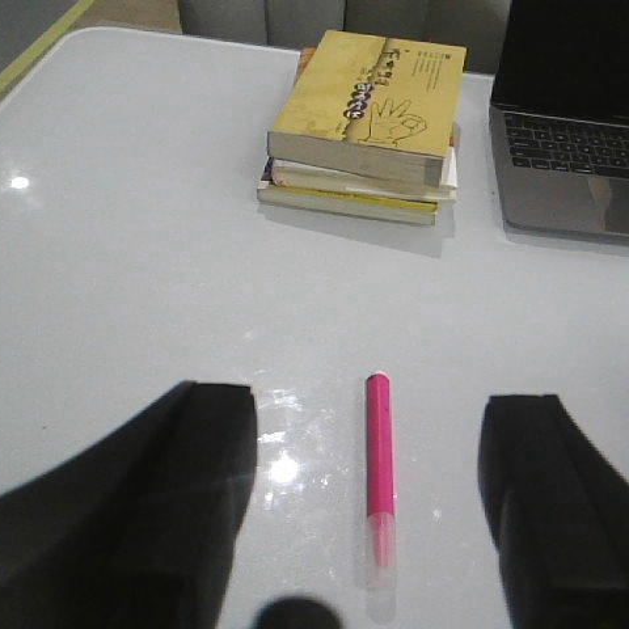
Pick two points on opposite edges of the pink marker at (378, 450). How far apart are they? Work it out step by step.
True size ≈ 12.4 cm
Edges: (377, 372), (382, 587)
Apparent size = √((382 - 377)² + (587 - 372)²) = 215 px
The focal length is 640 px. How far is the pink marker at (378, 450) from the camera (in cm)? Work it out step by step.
Distance from the camera = focal length × true size / apparent size = 640 × 12.4 / 215 = 36.9 cm
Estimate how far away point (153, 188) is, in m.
0.546
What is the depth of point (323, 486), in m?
0.367
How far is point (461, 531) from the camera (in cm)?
35.8
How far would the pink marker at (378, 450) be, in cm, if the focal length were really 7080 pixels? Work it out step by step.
Distance from the camera = focal length × true size / apparent size = 7080 × 12.4 / 215 = 408.3 cm
